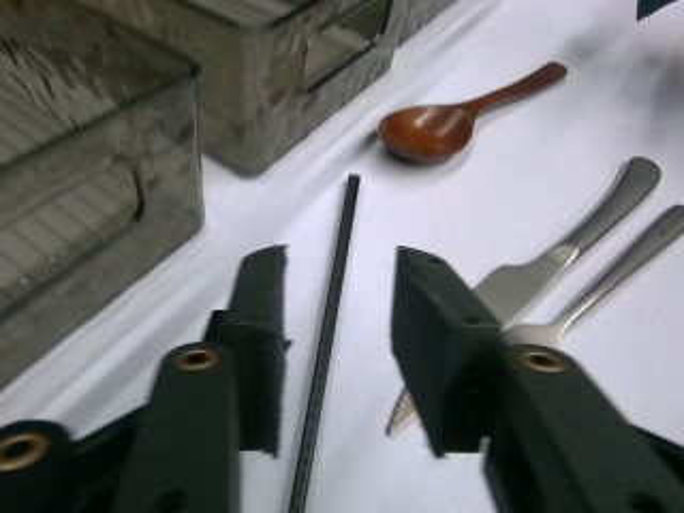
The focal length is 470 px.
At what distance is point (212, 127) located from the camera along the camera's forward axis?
21.8 centimetres

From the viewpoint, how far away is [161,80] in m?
0.167

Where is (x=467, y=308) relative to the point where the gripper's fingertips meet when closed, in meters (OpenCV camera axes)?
(0.022, 0.001, -0.032)

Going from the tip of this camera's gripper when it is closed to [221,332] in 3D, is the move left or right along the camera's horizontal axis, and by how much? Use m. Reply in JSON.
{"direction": "left", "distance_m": 0.019}

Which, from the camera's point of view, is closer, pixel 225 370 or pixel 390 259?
pixel 225 370

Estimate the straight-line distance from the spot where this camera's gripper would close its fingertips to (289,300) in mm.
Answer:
84

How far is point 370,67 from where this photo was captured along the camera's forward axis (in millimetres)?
282

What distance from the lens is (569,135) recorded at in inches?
11.83

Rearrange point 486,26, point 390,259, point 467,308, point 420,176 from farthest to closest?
point 486,26 > point 420,176 > point 390,259 > point 467,308

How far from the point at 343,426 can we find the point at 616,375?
0.382ft

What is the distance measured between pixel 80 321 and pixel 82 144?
75 millimetres

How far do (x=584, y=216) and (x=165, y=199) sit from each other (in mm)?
211

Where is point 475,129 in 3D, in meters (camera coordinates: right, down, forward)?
(0.080, -0.077, 0.289)

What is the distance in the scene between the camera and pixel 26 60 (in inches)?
8.43

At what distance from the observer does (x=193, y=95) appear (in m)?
0.156

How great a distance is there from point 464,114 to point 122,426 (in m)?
0.250

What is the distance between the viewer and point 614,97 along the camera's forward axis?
1.106ft

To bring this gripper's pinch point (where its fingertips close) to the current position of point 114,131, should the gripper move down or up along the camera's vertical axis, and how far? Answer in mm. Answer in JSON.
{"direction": "up", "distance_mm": 45}

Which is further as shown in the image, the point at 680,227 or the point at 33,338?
the point at 680,227

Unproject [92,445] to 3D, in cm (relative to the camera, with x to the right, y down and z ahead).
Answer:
(-3.5, 2.6, 6.1)

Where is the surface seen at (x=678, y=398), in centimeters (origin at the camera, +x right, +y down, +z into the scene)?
(13.4, 5.7, 19.7)

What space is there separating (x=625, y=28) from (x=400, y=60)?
218 millimetres

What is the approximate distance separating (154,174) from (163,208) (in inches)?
0.73

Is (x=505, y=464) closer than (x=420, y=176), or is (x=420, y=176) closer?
(x=505, y=464)

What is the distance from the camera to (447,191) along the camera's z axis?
0.251 metres

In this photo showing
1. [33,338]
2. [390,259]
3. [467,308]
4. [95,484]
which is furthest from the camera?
[390,259]

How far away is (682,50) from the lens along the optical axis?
1.304ft
